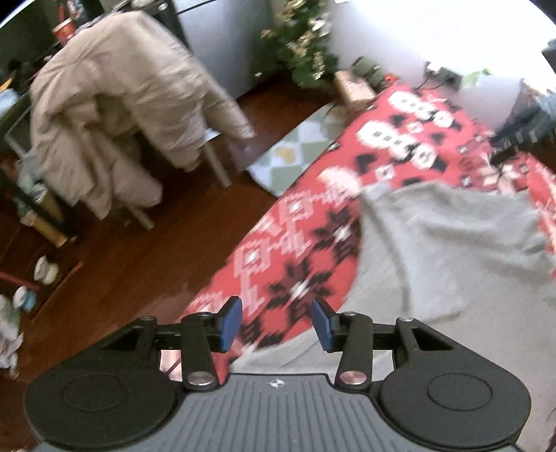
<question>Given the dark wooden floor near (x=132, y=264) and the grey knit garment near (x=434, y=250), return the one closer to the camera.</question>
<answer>the grey knit garment</answer>
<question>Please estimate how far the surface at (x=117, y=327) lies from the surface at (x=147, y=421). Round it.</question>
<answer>100 centimetres</answer>
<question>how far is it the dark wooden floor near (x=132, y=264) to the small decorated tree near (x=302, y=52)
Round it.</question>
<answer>117 centimetres</answer>
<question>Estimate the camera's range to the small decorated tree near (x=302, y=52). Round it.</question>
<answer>94 centimetres</answer>
